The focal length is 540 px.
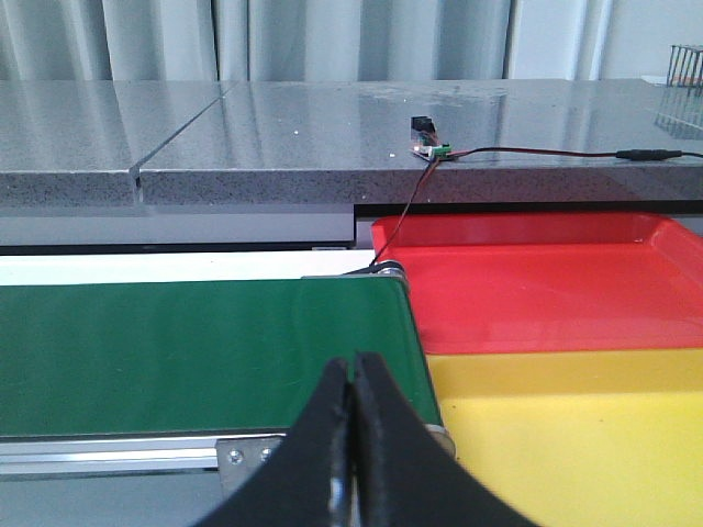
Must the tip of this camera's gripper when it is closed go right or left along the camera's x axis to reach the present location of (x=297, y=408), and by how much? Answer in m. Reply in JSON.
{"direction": "left", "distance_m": 0.030}

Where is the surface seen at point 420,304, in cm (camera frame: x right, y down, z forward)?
(5.9, 4.8, 48.2)

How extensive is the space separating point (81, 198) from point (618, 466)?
20.65 inches

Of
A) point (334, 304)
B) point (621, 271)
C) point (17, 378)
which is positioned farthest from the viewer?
point (621, 271)

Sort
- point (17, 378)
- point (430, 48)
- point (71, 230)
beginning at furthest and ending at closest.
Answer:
point (430, 48), point (71, 230), point (17, 378)

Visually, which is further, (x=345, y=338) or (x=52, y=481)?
(x=345, y=338)

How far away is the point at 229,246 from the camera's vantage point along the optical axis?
1.964 feet

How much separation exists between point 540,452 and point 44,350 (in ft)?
0.98

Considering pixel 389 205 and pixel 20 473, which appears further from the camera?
pixel 389 205

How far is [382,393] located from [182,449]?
194mm

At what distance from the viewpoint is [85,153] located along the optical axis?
0.60 metres

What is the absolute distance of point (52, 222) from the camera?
1.885ft

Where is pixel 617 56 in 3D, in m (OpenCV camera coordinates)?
(0.526, -0.390, 1.086)

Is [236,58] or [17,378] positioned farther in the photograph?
[236,58]

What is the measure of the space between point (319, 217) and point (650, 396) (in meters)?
0.35

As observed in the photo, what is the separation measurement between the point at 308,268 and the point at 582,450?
1.022 feet

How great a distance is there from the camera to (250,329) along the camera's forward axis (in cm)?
33.1

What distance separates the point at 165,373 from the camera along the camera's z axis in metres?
0.29

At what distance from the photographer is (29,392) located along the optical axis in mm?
281

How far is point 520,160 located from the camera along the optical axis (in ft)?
1.85

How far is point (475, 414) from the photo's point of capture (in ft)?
1.16

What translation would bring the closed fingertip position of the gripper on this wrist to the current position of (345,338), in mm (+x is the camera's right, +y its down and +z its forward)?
(-6, 20, 204)

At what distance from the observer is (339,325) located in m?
0.34

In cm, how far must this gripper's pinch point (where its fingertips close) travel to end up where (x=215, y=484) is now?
18.3

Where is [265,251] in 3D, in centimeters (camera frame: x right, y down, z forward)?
(-9.9, 0.0, 59.1)

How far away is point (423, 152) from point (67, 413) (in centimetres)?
42.0

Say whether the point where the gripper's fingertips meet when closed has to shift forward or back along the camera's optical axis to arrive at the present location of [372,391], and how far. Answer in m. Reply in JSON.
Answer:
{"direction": "back", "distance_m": 0.020}
